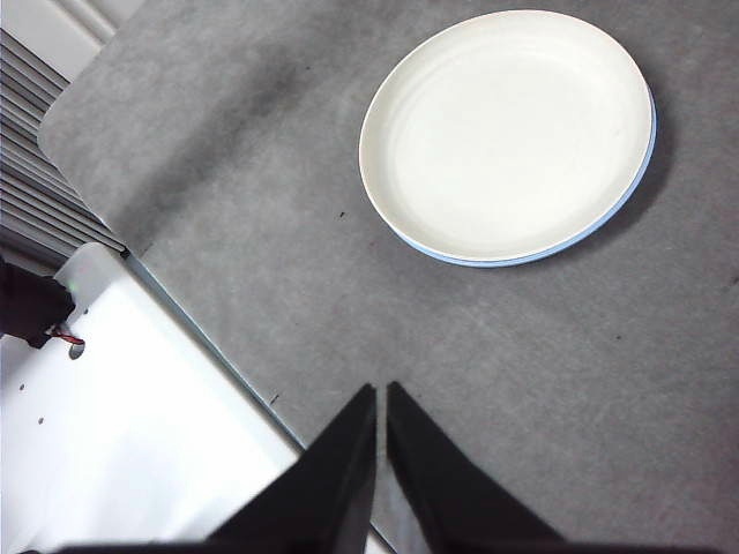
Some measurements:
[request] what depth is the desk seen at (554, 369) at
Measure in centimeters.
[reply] 32.2 cm.
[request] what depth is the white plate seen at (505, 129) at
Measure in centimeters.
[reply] 39.4 cm.
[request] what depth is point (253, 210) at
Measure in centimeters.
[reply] 47.0 cm.
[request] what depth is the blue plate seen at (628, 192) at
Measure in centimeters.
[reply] 32.0 cm.
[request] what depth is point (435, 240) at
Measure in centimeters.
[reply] 37.2 cm.
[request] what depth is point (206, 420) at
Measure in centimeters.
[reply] 40.5 cm.
